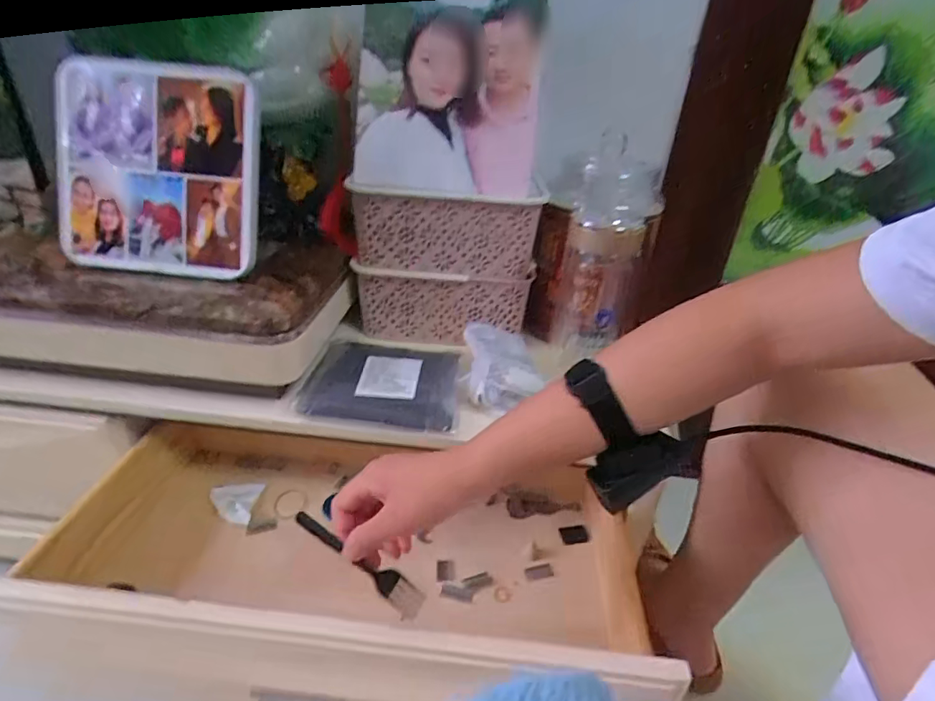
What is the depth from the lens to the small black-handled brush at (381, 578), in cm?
37.2
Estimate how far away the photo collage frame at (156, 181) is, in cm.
49.7
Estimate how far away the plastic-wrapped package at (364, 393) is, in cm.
54.5
